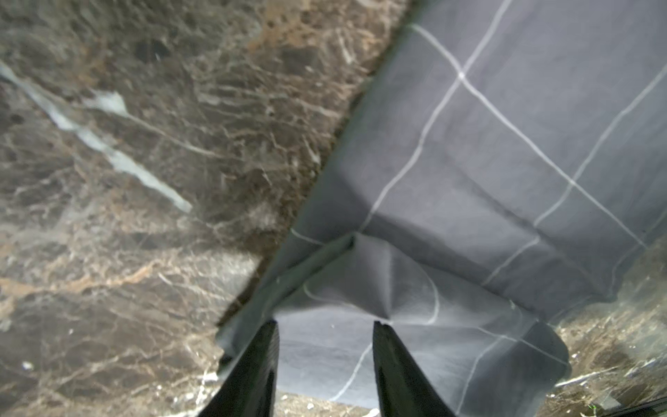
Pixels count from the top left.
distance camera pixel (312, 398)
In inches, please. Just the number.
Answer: 6.5
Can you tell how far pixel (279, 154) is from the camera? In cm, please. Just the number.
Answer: 9.4
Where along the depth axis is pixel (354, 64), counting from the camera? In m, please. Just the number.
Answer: 0.087
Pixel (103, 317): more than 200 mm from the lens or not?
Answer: no
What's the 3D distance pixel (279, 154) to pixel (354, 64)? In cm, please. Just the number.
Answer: 4.3
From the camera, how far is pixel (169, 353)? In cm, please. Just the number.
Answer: 12.2
